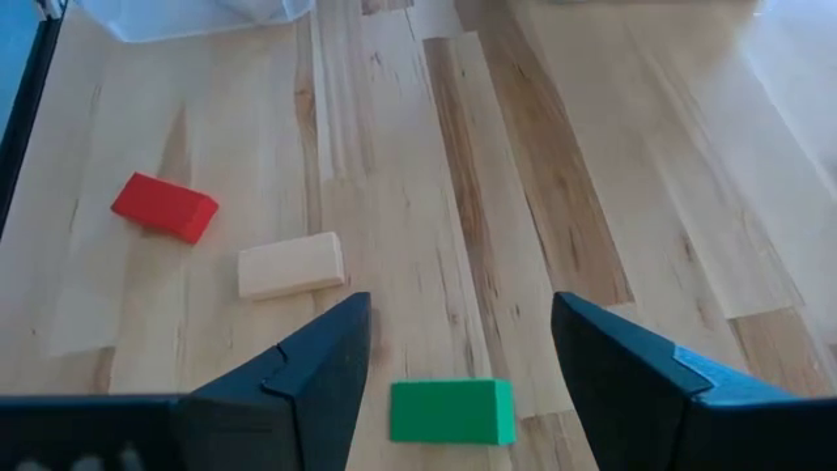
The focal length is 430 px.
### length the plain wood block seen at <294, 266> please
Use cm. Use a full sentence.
The real-world length of the plain wood block seen at <294, 266> comes to approximately 6.2cm.

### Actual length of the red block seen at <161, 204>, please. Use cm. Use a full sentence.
The overall length of the red block seen at <161, 204> works out to 6.4cm.

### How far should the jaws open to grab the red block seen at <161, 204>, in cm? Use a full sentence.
For the red block seen at <161, 204>, the width is 3.1cm.

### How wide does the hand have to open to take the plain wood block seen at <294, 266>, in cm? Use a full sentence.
The real width of the plain wood block seen at <294, 266> is roughly 3.3cm.

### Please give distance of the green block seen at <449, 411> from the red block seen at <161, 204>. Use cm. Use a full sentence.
The distance of the green block seen at <449, 411> from the red block seen at <161, 204> is about 22.5cm.

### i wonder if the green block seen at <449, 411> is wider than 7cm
no

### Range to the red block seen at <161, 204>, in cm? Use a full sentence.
The z-distance from the camera to the red block seen at <161, 204> is 27.7cm.

